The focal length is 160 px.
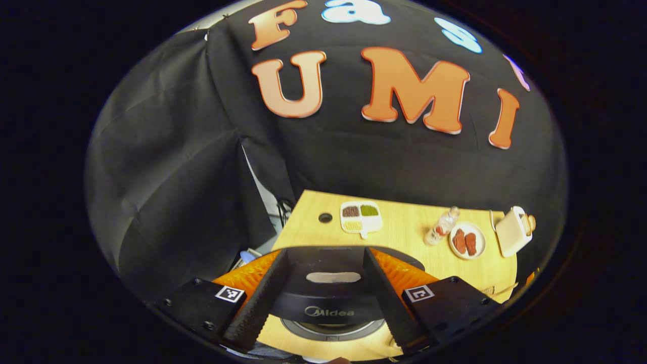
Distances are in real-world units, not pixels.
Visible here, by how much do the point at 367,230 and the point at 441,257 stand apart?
0.317 metres

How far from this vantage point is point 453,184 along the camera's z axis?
0.521m

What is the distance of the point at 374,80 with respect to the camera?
39.7cm

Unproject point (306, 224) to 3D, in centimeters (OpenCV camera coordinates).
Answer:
(-5.4, 15.8, 52.8)

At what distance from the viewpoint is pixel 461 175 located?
0.482m

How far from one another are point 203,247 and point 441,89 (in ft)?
4.164

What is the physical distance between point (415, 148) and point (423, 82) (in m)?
0.275

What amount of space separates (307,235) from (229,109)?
824 millimetres

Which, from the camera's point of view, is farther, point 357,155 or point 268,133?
point 268,133

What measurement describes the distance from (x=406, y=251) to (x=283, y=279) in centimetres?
48.0

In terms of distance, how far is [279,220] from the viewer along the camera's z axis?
142.1 cm

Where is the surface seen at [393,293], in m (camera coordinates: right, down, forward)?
(0.042, 0.073, 0.067)

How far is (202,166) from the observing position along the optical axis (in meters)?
0.595

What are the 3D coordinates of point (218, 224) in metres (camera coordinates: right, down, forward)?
(-0.584, 0.257, 0.740)

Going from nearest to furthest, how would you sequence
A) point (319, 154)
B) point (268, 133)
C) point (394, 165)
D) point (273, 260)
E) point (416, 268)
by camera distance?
point (416, 268) → point (273, 260) → point (394, 165) → point (319, 154) → point (268, 133)

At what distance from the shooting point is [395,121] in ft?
1.531

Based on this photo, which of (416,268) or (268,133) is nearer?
(416,268)

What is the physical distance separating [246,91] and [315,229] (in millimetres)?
807

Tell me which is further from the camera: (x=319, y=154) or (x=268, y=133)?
(x=268, y=133)

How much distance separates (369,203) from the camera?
62.1cm

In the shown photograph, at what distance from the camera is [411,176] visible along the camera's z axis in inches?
22.59

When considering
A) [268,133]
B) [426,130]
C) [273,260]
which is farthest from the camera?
[268,133]

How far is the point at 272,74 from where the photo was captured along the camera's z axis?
49.8 cm
